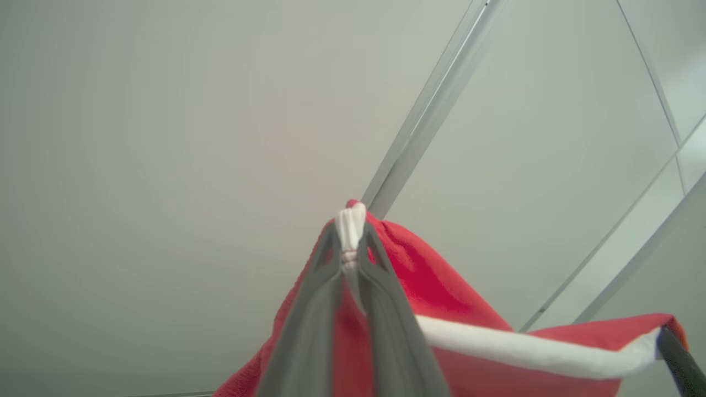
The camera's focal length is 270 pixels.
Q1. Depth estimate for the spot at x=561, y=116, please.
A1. 60.7 centimeters

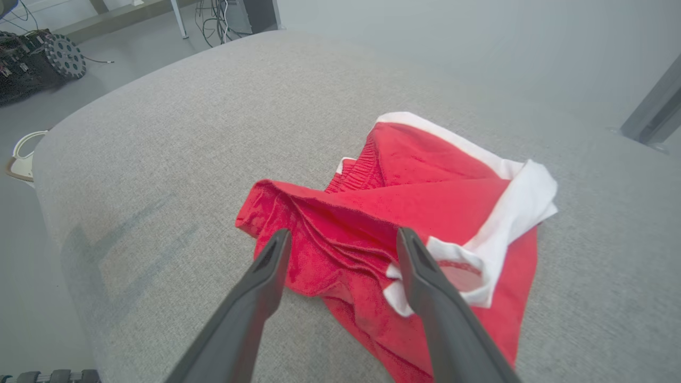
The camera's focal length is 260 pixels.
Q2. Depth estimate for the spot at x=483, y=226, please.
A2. 14.0 centimeters

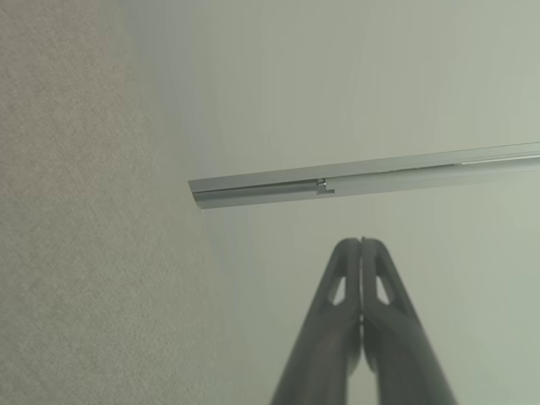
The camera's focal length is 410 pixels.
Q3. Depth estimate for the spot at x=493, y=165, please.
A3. 71.3 centimeters

